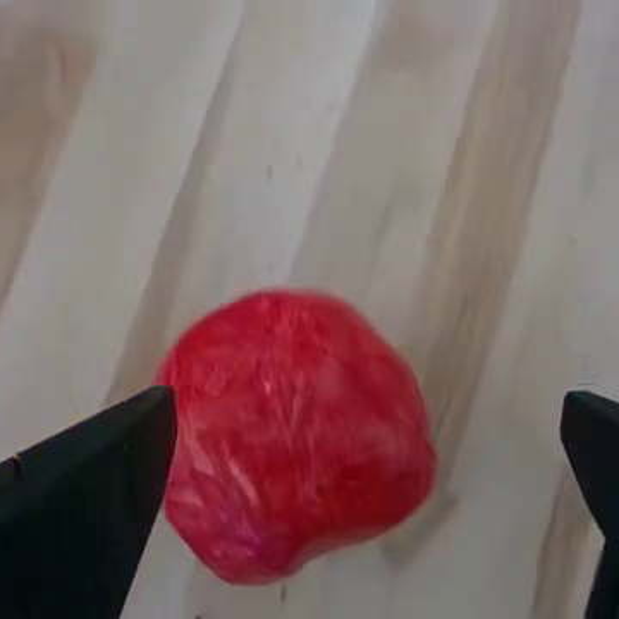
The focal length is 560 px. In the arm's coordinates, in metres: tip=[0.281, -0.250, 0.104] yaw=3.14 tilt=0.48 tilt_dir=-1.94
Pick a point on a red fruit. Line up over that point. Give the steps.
Red fruit: at (301, 430)
Spot straight below the gripper: (343, 403)
Offset right in the picture ~ -0.011 m
Offset up in the picture ~ -0.007 m
Picture right, in the arm's axes = (cos(yaw), sin(yaw)) = (cos(3.14), sin(3.14)) = (-1.000, 0.002)
Picture up, in the arm's axes = (-sin(yaw), cos(yaw)) = (-0.002, -1.000)
Move = offset right * picture right + offset up * picture up = -0.011 * (-1.000, 0.002) + (-0.007) * (-0.002, -1.000) = (0.011, 0.007) m
Goal = tip + move = (0.281, -0.250) + (0.011, 0.007) = (0.292, -0.243) m
Length of the move = sqrt(0.011**2 + 0.007**2) = 0.013 m
Lined up already (within 0.02 m)? 0.013 < 0.02, so yes
